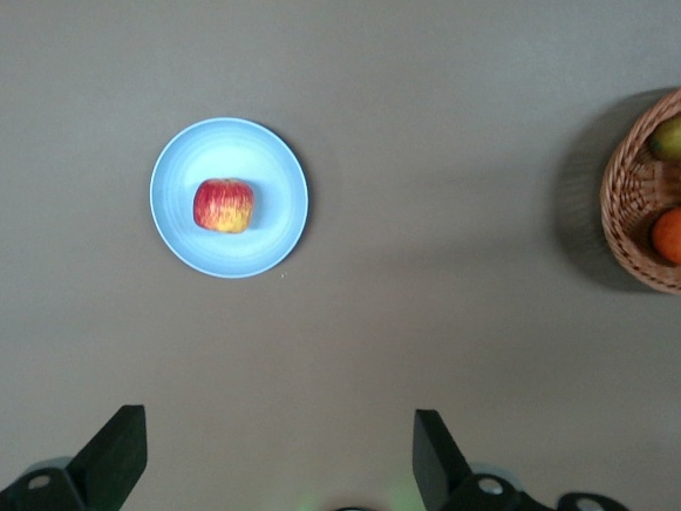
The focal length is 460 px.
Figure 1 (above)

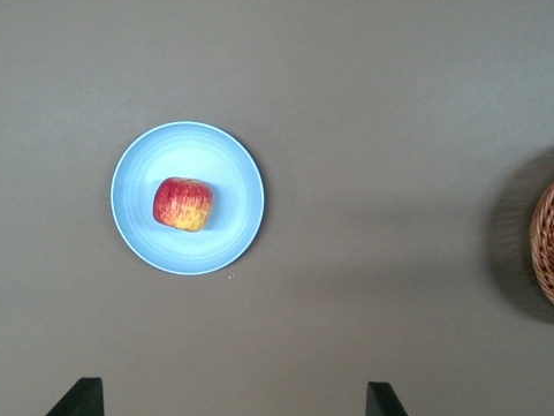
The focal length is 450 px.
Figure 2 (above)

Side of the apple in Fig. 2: left.
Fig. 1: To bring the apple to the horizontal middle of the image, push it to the right.
